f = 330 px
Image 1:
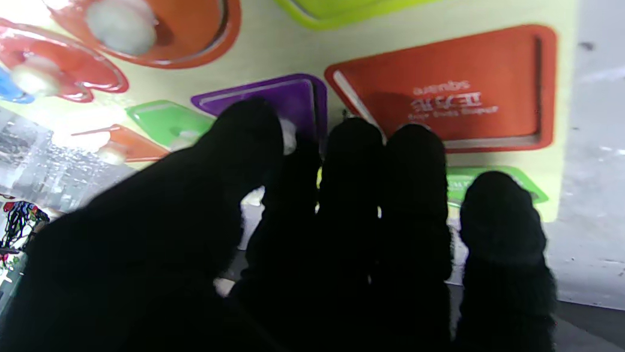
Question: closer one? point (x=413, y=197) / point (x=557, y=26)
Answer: point (x=557, y=26)

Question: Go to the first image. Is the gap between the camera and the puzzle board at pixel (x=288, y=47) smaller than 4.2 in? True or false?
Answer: true

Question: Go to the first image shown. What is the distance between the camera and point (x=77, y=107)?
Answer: 5.5 in

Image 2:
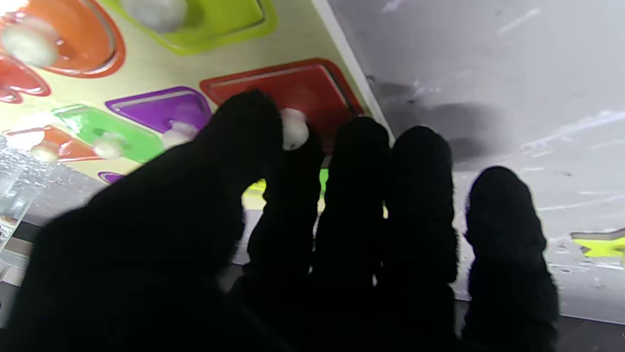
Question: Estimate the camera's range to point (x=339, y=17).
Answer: 3.0 in

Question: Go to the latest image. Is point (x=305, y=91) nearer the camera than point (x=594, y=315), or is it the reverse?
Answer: point (x=305, y=91)

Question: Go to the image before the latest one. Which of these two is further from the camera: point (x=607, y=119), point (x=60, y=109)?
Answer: point (x=60, y=109)

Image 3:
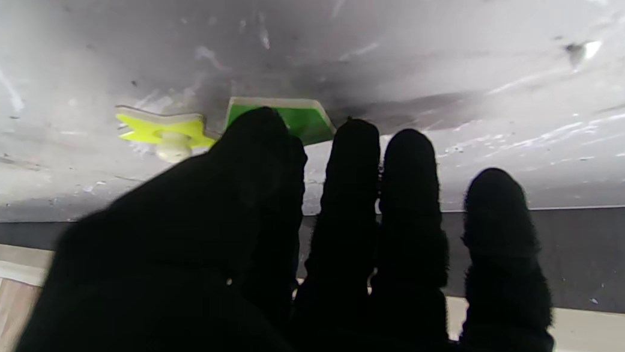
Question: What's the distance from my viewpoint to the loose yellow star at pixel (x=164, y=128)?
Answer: 4.9 in

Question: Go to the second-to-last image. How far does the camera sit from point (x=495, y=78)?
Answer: 3.4 in

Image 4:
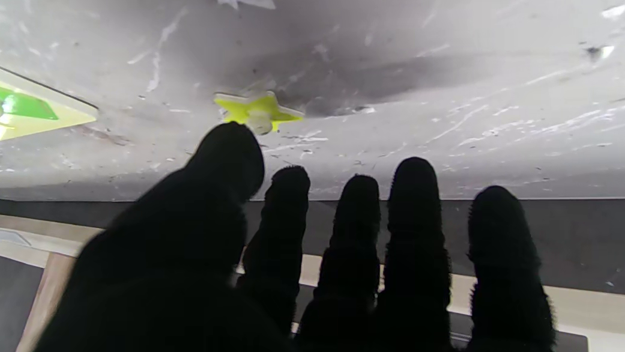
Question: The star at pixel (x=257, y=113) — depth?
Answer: 6.6 in

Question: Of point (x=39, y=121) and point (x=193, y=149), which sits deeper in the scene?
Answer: point (x=193, y=149)

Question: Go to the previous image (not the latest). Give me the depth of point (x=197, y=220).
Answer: 2.5 in

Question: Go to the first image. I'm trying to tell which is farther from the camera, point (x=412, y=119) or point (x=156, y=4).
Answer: point (x=412, y=119)

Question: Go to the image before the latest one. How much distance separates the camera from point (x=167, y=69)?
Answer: 3.5 in

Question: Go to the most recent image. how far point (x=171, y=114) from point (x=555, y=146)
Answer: 8.8 in

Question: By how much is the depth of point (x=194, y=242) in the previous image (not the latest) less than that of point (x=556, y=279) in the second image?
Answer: 7.3 in

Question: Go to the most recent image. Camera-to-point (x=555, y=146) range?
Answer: 7.6 in

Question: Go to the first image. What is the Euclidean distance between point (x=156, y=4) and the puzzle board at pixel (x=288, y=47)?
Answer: 1.3 in

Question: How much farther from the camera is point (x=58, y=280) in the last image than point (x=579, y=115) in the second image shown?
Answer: 22.0 in

